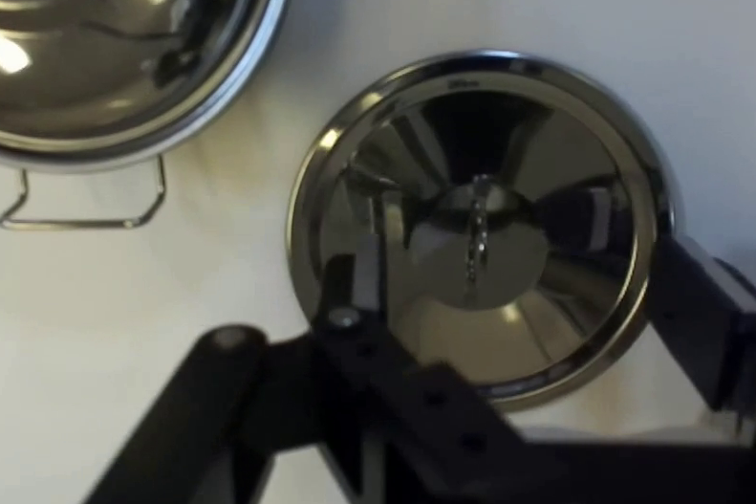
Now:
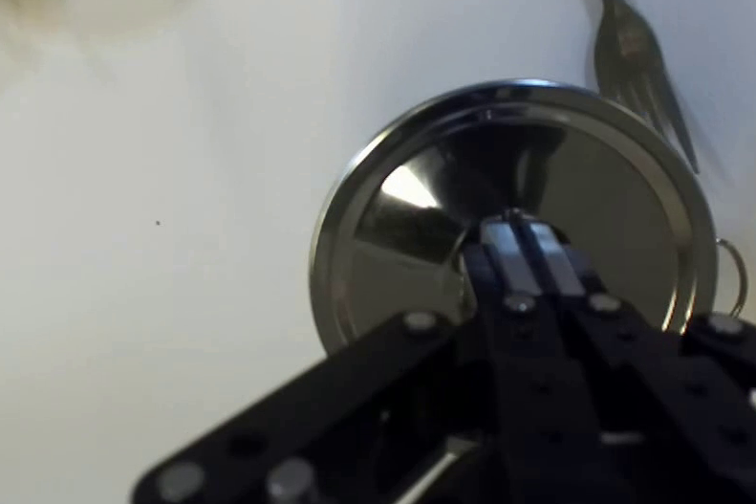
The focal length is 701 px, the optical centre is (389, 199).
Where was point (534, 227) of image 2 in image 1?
moved
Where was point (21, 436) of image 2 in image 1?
out of view
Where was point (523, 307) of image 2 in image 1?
on the gripper
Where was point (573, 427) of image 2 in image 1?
on the gripper
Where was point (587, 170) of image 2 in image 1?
out of view
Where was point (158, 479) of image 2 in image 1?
on the gripper
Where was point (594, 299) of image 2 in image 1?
on the gripper
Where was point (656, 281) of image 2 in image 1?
out of view
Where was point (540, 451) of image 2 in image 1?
on the gripper
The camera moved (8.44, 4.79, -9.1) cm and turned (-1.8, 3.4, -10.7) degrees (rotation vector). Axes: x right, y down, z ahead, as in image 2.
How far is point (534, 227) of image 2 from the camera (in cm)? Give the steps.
Same point in image 1: it moved, so can't triangulate
Depth ≈ 16.7 cm
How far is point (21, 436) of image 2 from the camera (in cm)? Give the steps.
Same point in image 1: out of view, so can't triangulate
Depth ≈ 32.0 cm
